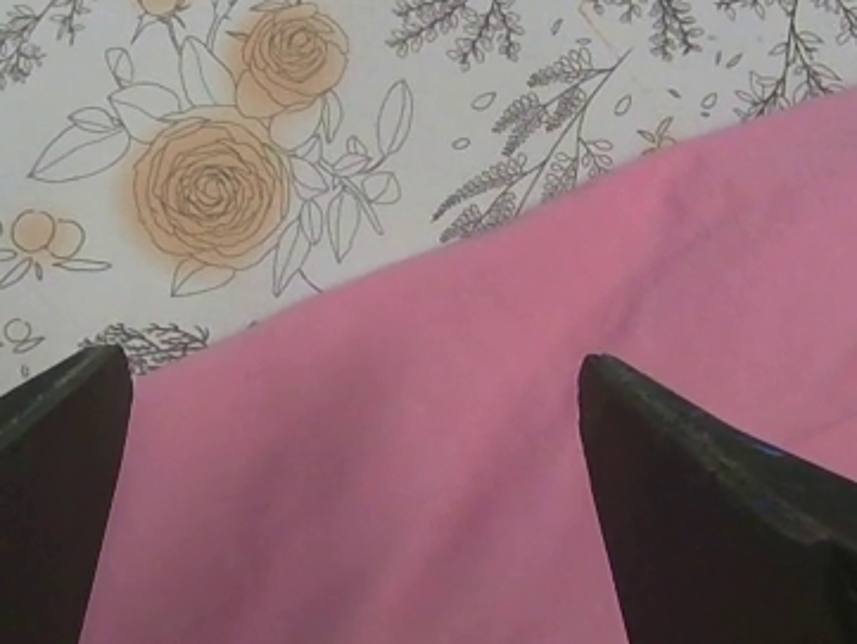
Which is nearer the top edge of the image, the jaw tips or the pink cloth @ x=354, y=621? the jaw tips
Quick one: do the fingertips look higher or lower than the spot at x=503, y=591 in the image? higher
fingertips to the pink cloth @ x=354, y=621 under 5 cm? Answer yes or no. no
